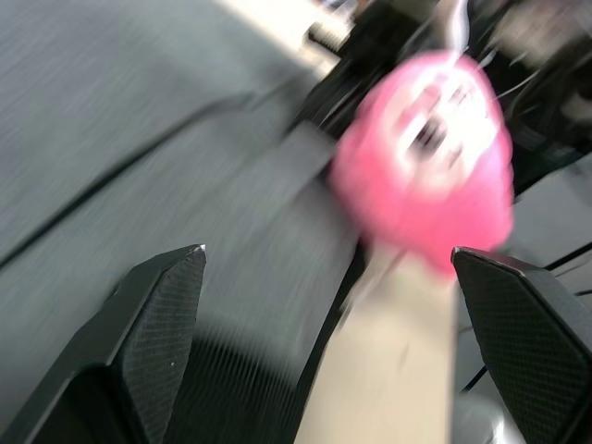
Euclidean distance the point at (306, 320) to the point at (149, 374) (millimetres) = 74
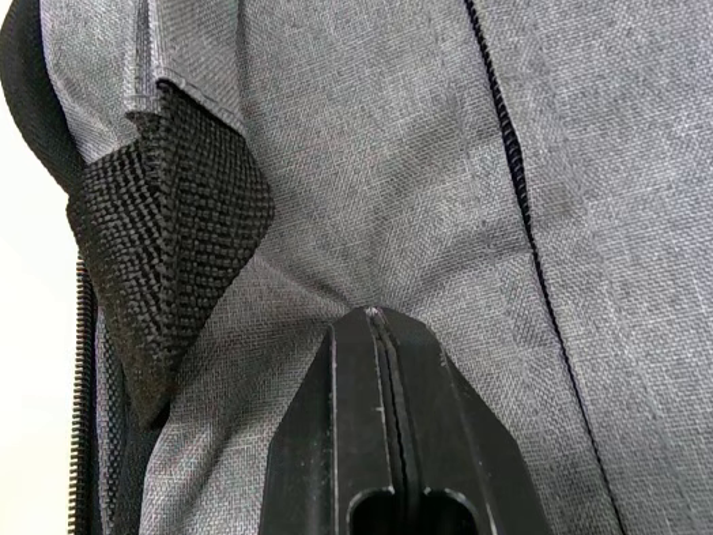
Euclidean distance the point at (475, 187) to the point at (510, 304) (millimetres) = 21
